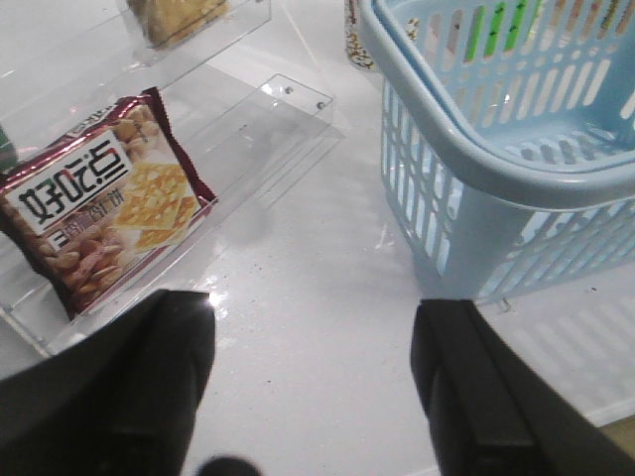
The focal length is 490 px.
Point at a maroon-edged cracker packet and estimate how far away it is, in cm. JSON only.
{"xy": [113, 193], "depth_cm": 36.0}
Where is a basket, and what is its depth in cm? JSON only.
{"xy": [508, 134], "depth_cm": 50.3}
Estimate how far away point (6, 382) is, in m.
0.074
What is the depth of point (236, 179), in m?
0.487
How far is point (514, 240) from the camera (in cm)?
30.2
